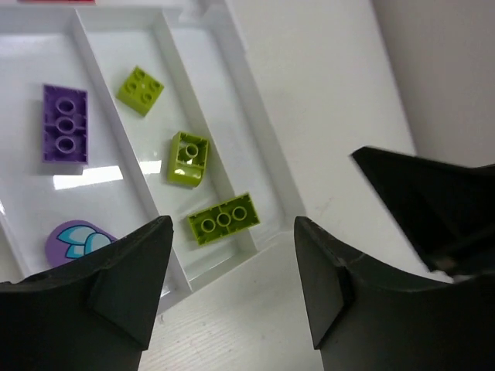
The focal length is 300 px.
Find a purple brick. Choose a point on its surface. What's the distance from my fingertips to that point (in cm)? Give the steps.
Where the fingertips would meet: at (237, 222), depth ≈ 14.9 cm
Purple brick: at (64, 103), depth ≈ 24.2 cm
Forward = object depth - fingertip depth = 24.2 - 14.9 = 9.3 cm
Right of the fingertips ≈ -14.3 cm
Down from the fingertips ≈ -8.6 cm
Total distance = √(forward² + right² + down²) = √(9.3² + (-14.3)² + (-8.6)²) = 19.1 cm
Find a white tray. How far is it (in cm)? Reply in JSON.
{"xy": [87, 48], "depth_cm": 25.8}
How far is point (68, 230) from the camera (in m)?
0.22
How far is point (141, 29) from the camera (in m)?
0.31
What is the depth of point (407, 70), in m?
0.63
